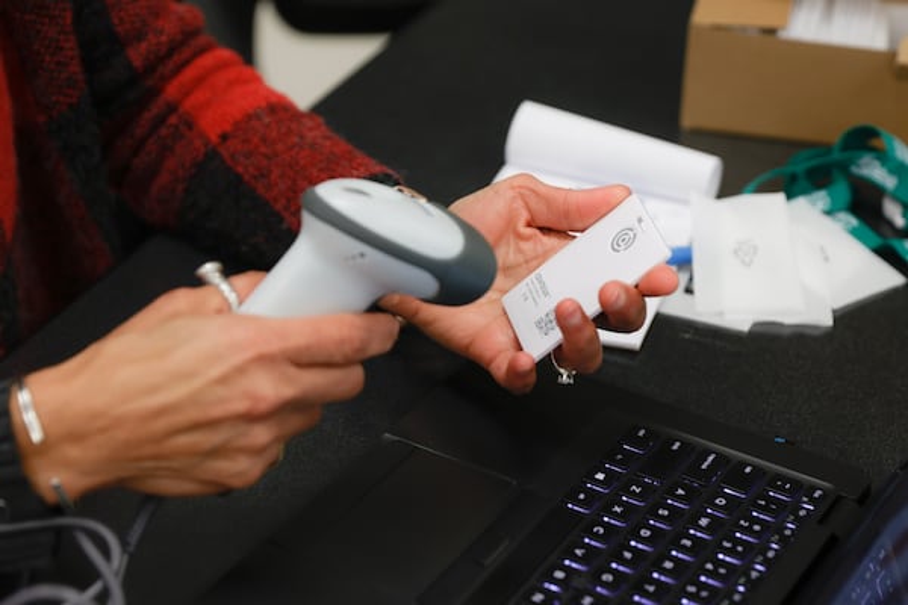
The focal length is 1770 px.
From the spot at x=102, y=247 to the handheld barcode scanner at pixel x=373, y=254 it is 38 cm.
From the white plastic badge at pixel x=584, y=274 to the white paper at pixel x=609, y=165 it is 21 cm.
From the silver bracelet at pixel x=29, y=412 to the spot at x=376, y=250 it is 17 cm.
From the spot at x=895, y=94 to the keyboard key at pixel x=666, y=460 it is 31 cm.
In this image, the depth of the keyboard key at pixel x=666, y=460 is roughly 81 cm.
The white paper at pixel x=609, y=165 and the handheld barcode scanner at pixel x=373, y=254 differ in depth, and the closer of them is the handheld barcode scanner.
